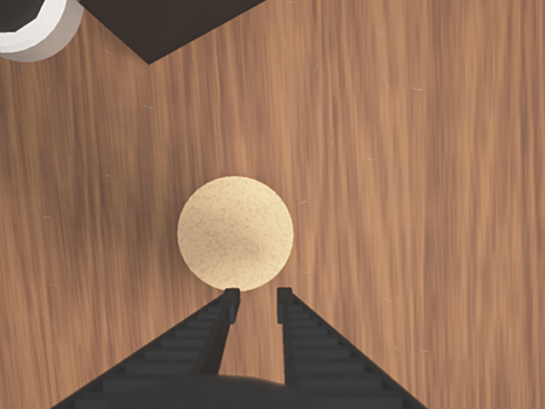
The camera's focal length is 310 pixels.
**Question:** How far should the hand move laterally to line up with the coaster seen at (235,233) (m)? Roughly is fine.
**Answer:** Left by 0.02 m

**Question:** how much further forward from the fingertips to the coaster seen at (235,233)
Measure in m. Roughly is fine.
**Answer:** 0.06 m

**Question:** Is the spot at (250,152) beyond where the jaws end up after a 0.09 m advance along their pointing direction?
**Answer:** No

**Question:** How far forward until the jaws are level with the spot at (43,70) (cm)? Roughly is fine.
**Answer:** 7 cm

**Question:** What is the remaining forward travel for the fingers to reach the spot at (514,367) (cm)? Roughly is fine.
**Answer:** 6 cm

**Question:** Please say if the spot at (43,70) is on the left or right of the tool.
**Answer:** Left

